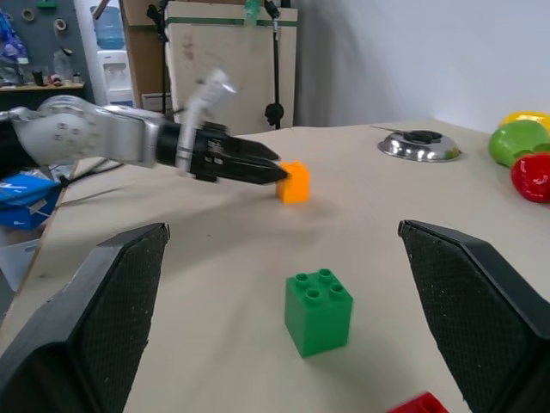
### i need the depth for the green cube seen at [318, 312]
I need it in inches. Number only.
7.7

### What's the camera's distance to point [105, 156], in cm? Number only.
35.0

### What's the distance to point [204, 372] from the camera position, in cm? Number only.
19.6

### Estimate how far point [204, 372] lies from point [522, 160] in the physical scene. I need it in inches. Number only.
17.7

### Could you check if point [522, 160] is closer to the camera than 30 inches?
Yes

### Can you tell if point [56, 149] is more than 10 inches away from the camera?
Yes

